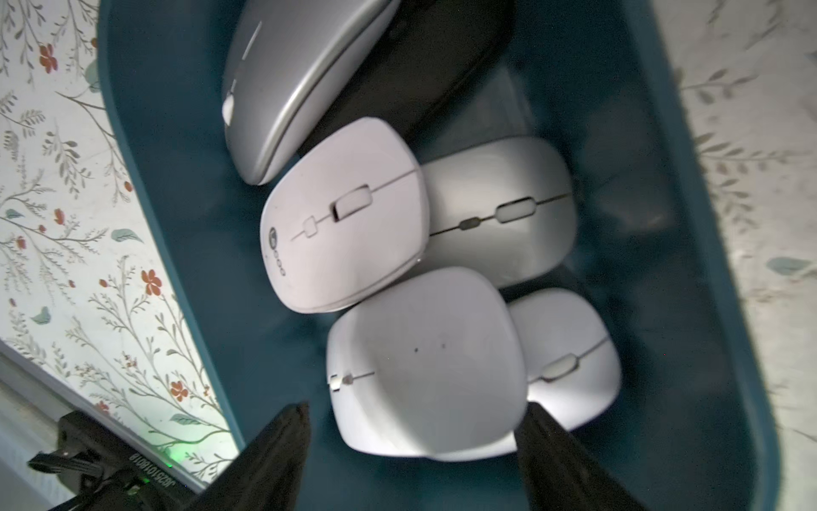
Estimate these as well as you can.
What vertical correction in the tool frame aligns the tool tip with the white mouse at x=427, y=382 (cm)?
0.4 cm up
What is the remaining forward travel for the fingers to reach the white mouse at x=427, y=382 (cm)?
1.0 cm
